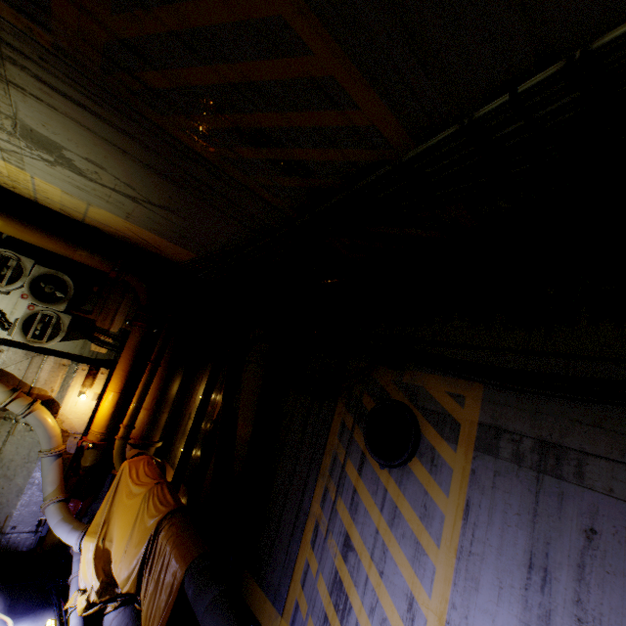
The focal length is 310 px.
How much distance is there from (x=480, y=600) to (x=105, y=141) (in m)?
6.30

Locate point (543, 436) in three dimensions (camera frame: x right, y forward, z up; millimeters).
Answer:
(2170, 2949, -1166)

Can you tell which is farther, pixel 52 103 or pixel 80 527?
pixel 80 527

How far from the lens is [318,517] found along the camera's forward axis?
4.45m

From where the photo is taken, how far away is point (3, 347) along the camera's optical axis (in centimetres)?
661

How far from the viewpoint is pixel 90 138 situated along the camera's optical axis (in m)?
3.84

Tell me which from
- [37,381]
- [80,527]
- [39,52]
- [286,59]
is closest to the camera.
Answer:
[286,59]

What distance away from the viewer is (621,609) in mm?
2281

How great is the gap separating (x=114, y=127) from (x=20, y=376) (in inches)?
248

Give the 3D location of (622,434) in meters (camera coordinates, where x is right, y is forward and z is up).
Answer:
(2.56, 2.58, -1.01)

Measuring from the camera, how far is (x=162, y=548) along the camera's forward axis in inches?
189

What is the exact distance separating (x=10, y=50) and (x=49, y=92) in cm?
41

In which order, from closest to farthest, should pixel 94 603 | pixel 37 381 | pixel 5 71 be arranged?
1. pixel 5 71
2. pixel 94 603
3. pixel 37 381

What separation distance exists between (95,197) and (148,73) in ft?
12.8

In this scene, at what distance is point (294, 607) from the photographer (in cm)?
421

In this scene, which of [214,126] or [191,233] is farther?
[191,233]

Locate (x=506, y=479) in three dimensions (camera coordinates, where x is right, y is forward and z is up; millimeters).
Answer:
(1876, 3039, -1619)

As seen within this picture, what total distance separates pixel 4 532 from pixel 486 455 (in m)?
9.45

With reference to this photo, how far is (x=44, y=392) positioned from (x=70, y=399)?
1.73 ft

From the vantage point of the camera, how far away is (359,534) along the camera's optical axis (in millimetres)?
3920

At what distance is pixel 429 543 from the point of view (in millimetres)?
3322

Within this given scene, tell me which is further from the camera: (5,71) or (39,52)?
(5,71)

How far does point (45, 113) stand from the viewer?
3613 millimetres
